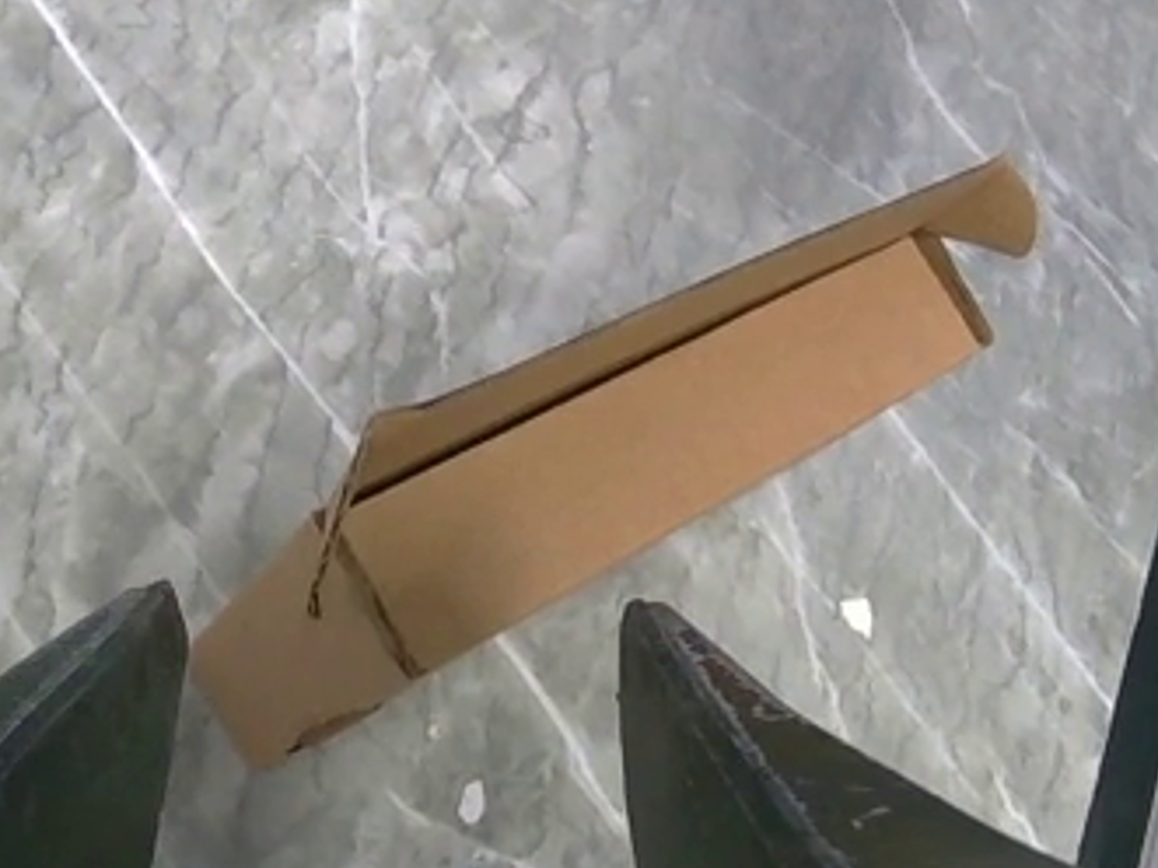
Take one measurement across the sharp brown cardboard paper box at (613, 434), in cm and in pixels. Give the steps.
Actual size ≈ 3.2 cm
Endpoints: (562, 347), (670, 531)
Apparent size = sqrt((670 - 562)^2 + (531 - 347)^2) = 213 px
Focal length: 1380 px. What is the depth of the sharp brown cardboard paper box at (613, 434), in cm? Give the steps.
Depth = focal length * actual size / apparent size = 1380 * 3.2 / 213 = 20.7 cm
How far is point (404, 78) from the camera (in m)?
0.320
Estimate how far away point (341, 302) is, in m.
0.292
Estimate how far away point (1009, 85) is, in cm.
40.4
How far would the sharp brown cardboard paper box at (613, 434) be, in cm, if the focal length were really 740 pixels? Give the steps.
Depth = focal length * actual size / apparent size = 740 * 3.2 / 213 = 11.1 cm
